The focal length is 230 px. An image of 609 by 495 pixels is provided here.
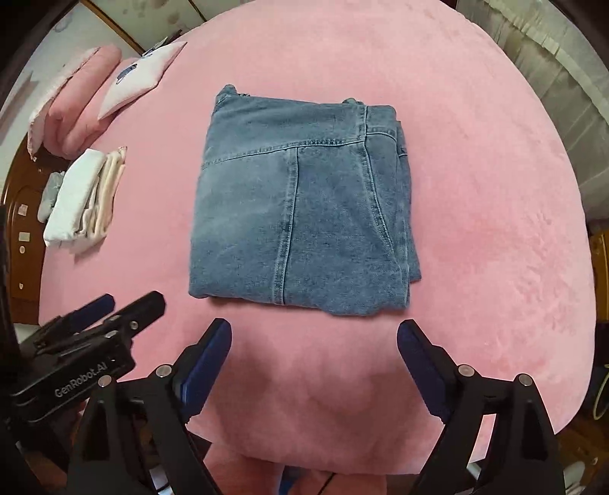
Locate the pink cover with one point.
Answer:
(475, 236)

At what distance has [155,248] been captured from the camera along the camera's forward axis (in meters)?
0.400

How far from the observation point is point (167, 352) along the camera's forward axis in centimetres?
36.9

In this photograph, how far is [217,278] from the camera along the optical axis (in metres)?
0.318

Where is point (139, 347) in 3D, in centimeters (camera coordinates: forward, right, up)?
(37.8, -35.6, -19.2)

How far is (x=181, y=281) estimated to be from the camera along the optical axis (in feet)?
1.263

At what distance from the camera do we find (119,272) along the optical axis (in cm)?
40.4

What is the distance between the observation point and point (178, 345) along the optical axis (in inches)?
14.50

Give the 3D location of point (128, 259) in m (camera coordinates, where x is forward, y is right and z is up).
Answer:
(0.405, -0.390, -0.007)

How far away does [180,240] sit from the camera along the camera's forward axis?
395mm

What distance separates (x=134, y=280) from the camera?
39.8 centimetres
